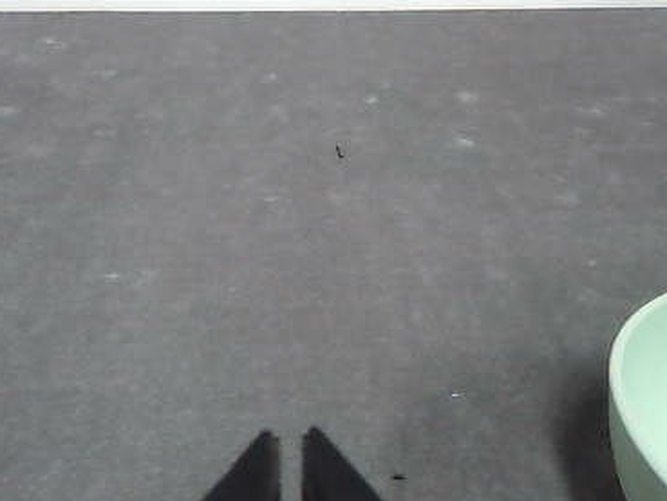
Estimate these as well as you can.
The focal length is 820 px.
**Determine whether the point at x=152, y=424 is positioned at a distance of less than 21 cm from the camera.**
nope

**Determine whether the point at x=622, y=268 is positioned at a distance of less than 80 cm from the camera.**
yep

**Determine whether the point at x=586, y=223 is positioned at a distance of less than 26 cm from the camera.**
nope

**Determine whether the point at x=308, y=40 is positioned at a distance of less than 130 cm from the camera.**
yep

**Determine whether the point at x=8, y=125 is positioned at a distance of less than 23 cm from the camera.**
nope

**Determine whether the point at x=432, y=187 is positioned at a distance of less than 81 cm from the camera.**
yep

